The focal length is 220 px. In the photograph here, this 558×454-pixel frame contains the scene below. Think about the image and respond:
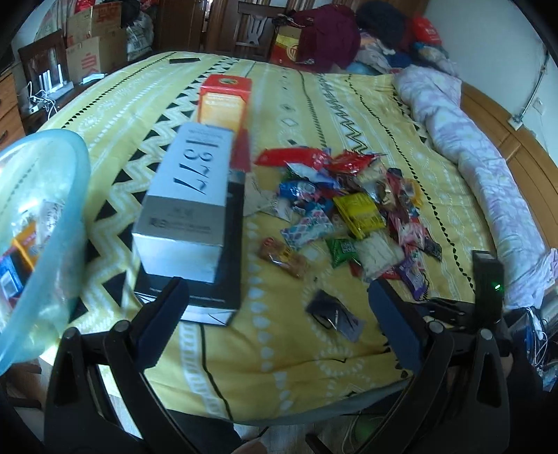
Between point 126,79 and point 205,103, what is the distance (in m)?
0.652

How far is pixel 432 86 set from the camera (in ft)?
2.392

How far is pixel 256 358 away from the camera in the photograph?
0.197 meters

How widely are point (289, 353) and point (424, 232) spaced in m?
0.362

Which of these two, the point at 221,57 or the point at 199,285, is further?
the point at 221,57

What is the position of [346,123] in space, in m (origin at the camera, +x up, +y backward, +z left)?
(0.340, -0.652, -0.244)

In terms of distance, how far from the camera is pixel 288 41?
116.9cm

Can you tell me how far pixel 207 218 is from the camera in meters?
0.139

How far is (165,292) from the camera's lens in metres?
0.086

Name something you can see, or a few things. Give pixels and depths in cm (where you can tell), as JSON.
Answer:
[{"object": "boxes", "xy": [195, 195], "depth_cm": 14.7}, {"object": "dark wrapper", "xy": [333, 314], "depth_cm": 24.8}, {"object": "bed", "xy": [314, 366], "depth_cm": 21.0}, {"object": "blue bowl", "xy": [66, 195]}, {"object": "brown bar", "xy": [282, 256], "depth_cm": 28.1}]

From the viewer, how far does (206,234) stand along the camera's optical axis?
0.131 meters

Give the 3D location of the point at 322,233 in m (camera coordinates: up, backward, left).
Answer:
(-0.018, -0.321, -0.070)

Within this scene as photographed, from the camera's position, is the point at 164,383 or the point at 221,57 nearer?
the point at 164,383

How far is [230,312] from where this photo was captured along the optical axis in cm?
17.9

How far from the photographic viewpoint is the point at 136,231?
11.4 centimetres

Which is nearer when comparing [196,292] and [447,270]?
[196,292]

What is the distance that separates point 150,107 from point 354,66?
4.996ft

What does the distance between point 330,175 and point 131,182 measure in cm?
34.6
